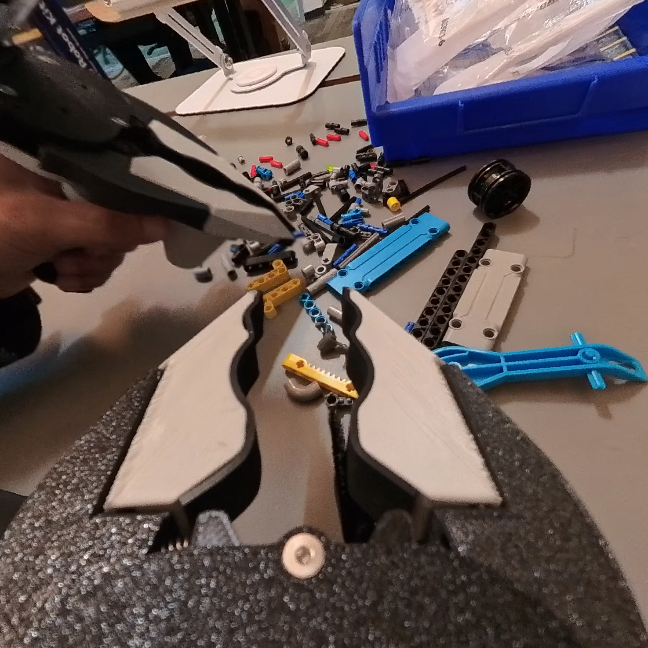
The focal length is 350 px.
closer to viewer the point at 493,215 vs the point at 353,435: The point at 353,435
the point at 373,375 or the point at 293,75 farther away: The point at 293,75
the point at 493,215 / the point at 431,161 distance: 9.2 centimeters
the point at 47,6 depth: 44.2 centimeters
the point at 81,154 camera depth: 15.3 centimeters
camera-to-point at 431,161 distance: 30.1 centimeters
